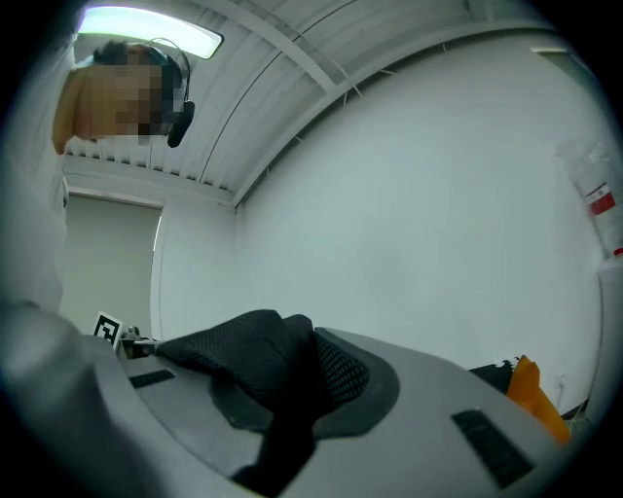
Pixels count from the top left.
In this image, the depth of the point at (185, 166) is roughly 1.23 meters.
Measured from the camera, the point at (403, 166) is 0.65 meters away.
The point at (183, 240) has a depth from the camera of 1.29 meters.
The 3D distance between the point at (403, 166) and the point at (265, 288) comes to 1.44 meters.
Of the point at (265, 288) and the point at (404, 332), the lower depth value goes to the point at (404, 332).
